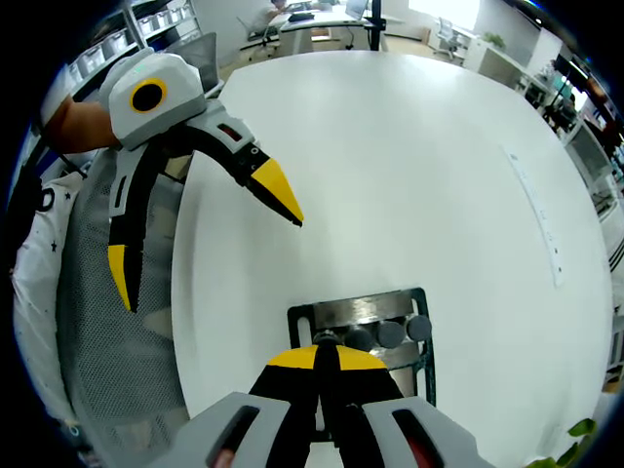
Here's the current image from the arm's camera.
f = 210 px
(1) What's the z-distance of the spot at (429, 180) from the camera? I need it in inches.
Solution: Its depth is about 9 inches.
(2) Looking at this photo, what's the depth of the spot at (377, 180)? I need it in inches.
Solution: Estimated at 9 inches.
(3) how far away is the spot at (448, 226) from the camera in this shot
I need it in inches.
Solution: The camera is 8 inches from the spot at (448, 226).
